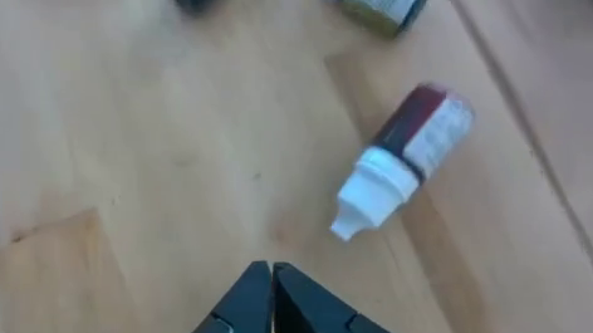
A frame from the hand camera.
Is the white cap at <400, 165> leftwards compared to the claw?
No.

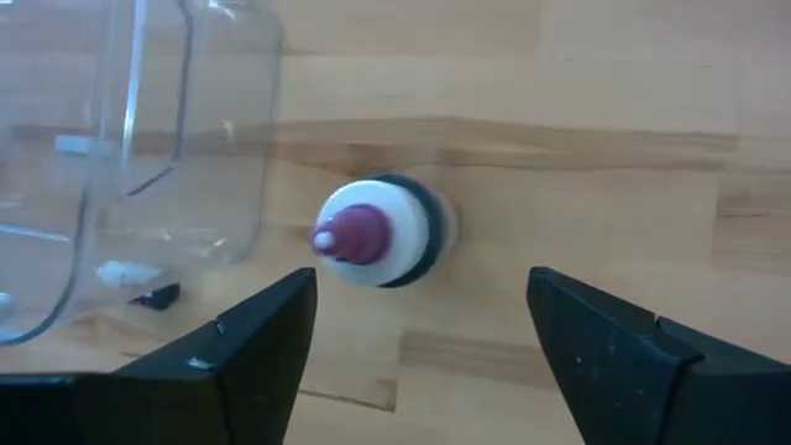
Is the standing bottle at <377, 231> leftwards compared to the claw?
Yes.

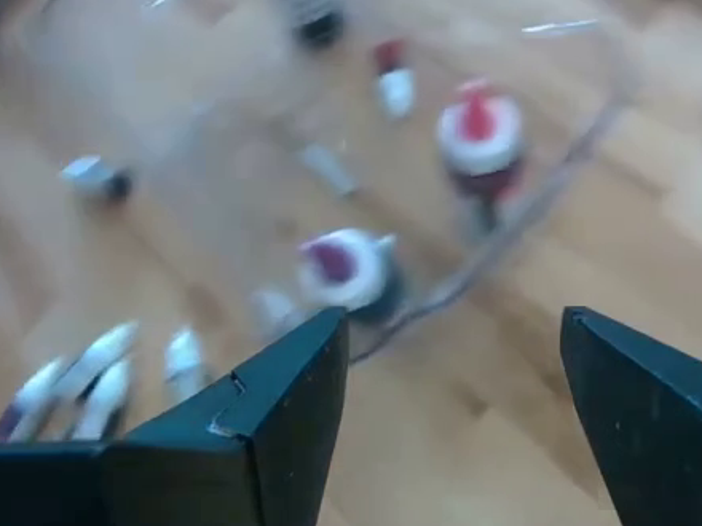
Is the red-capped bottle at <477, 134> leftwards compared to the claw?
No.

